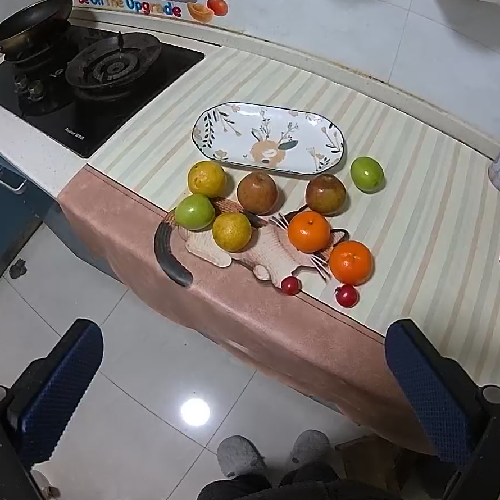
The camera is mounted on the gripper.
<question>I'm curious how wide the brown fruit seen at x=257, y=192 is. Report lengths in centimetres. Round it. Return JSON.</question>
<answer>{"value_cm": 6}</answer>
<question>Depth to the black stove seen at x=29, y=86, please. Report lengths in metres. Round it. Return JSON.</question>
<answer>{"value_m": 0.72}</answer>
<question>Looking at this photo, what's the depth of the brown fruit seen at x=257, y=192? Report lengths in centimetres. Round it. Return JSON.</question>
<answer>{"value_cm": 51}</answer>
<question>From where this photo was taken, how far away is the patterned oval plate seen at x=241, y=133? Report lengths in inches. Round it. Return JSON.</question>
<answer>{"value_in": 25}</answer>
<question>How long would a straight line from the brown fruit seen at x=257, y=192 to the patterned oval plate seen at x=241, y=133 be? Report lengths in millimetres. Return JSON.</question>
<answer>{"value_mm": 176}</answer>
